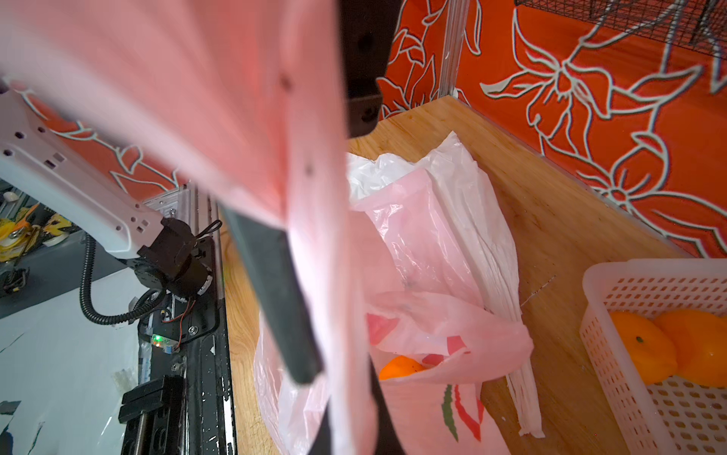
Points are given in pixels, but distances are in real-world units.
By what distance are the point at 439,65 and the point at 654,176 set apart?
1.823 ft

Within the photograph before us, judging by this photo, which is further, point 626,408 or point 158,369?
point 158,369

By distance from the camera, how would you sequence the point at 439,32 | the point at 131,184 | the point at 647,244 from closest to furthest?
the point at 647,244 → the point at 131,184 → the point at 439,32

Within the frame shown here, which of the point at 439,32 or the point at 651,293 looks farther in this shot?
the point at 439,32

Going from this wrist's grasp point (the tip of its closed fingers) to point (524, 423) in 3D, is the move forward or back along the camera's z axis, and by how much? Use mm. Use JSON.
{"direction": "back", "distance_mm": 23}

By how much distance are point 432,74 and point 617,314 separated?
2.297 ft

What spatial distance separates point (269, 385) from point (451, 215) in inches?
14.45

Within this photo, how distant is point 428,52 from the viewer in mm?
724

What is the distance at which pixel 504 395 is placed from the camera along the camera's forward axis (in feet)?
0.269

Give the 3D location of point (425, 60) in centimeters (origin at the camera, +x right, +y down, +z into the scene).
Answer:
(20.3, -43.5, 73.6)

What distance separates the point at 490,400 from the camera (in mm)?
313

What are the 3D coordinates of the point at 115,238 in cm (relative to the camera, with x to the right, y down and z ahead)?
(-30.6, 2.0, 32.4)

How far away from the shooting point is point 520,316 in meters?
0.347

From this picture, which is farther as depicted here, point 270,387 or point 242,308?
point 242,308

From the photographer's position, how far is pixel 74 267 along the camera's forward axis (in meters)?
0.536

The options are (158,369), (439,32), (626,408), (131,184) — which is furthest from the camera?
(439,32)

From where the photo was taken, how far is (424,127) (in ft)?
2.289

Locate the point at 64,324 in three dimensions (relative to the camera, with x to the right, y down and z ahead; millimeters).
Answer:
(-529, 174, 461)

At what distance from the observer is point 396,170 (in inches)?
21.08

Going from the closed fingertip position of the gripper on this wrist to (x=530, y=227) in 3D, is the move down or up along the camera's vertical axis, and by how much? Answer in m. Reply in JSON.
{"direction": "up", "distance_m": 0.041}

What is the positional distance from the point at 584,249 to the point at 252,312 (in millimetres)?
575

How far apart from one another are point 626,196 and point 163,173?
1.005 metres

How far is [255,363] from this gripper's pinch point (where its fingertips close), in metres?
0.334

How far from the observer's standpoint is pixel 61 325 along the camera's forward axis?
1.509ft

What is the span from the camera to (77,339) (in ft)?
1.445

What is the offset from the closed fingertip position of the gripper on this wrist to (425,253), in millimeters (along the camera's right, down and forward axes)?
(113, -4, 319)

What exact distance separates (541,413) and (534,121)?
2.288 feet
